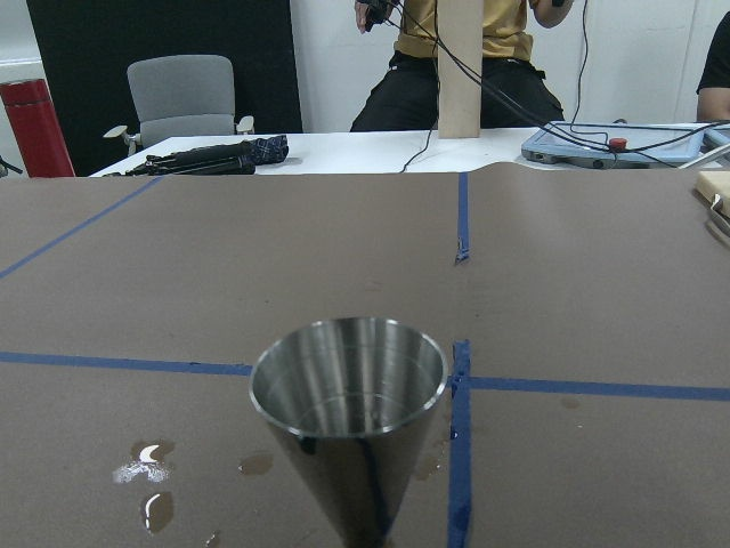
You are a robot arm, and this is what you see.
the surface at column 259, row 81 depth estimate: 232.1 cm
direct distance the surface at column 432, row 254–the surface at column 240, row 416: 22.7 cm
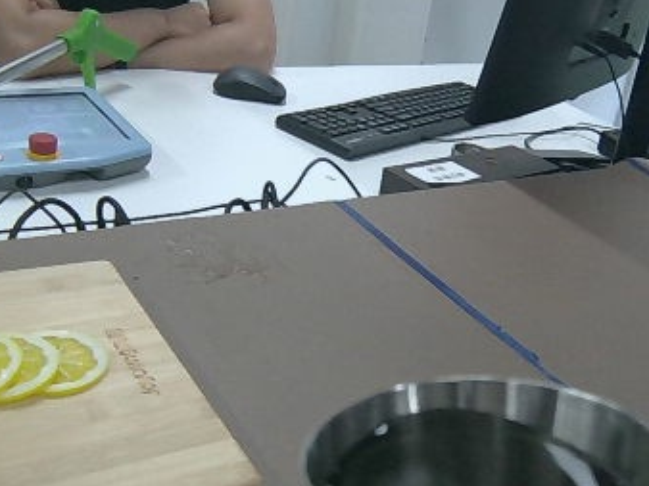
the surface at column 494, row 362 depth estimate: 60.1 cm
direct distance the surface at column 377, row 337–the surface at column 256, row 66: 91.8 cm
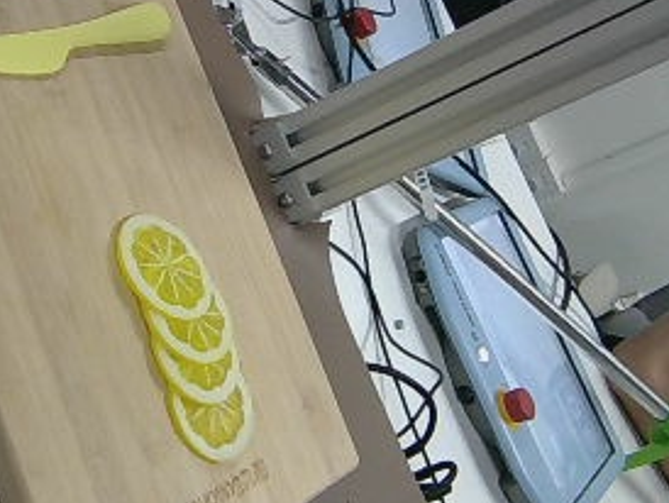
the surface at column 667, row 201 depth estimate: 252.9 cm
direct distance the surface at column 550, row 352–the surface at column 648, row 501: 25.5 cm
